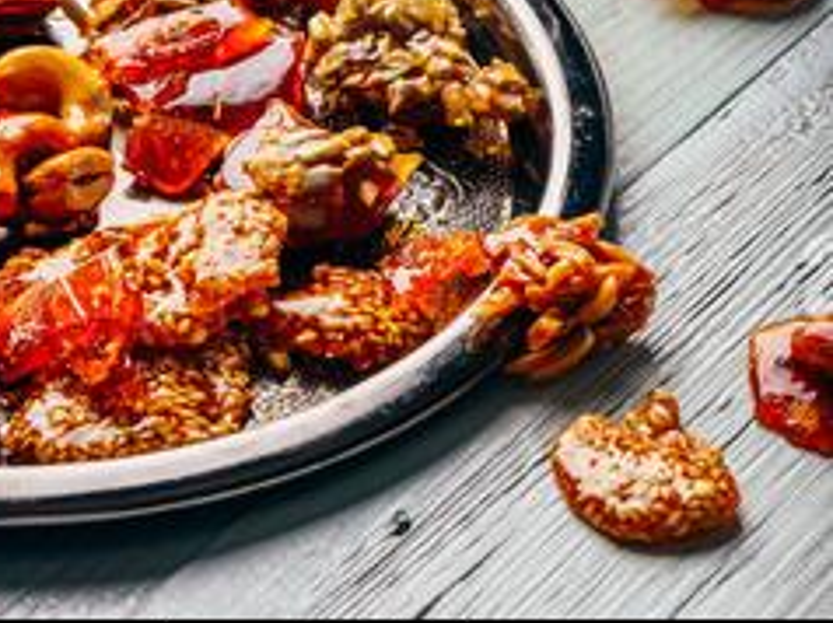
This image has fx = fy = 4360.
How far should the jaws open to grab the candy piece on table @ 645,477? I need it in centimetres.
It measures about 3 cm.
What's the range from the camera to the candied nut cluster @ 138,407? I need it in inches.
Approximately 26 in.
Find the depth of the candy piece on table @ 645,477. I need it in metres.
Somewhere near 0.66 m.
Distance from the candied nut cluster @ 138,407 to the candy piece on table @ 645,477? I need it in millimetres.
approx 78 mm
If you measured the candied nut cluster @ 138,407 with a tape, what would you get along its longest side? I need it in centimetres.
Approximately 4 cm.
